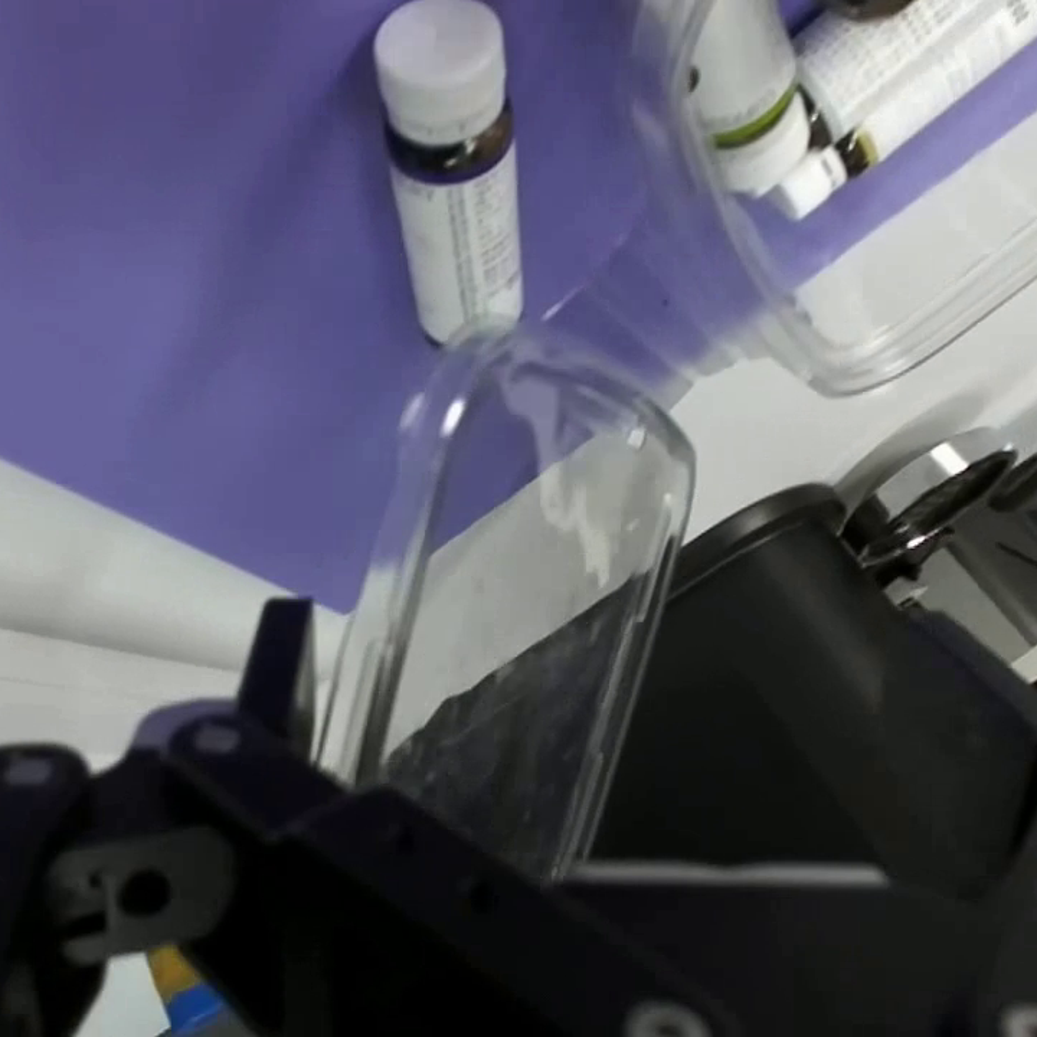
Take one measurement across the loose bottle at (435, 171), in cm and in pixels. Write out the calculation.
True span ≈ 2.3 cm
Edges: (390, 177), (514, 161)
Span in pixels = √((514 − 390)² + (177 − 161)²) = 125 px
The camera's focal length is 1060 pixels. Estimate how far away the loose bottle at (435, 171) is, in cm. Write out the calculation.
Distance = focal length × true span / span in pixels = 1060 × 2.3 / 125 = 19.5 cm
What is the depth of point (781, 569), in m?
0.503
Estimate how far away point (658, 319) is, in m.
0.314
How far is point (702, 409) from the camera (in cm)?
38.7
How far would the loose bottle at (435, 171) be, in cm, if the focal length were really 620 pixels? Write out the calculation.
Distance = focal length × true span / span in pixels = 620 × 2.3 / 125 = 11.4 cm
